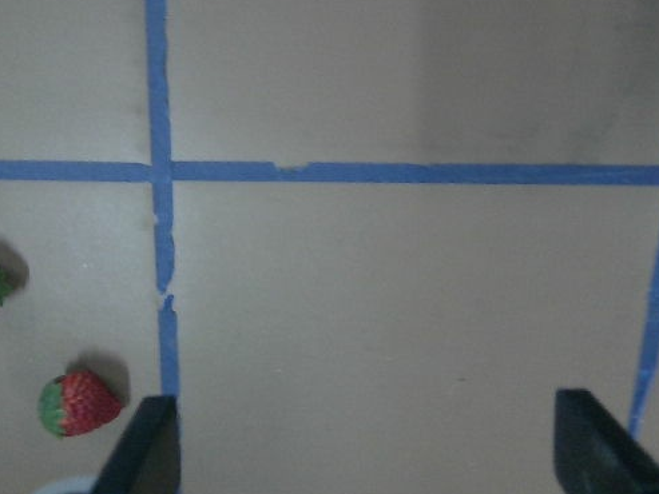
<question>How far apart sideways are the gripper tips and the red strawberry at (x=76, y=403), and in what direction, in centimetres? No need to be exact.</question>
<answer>13 cm to the left.</answer>
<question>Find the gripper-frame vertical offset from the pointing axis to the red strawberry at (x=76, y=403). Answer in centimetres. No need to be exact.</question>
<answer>6 cm down.</answer>
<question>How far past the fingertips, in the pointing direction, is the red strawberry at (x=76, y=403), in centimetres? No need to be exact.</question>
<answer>About 14 cm.</answer>
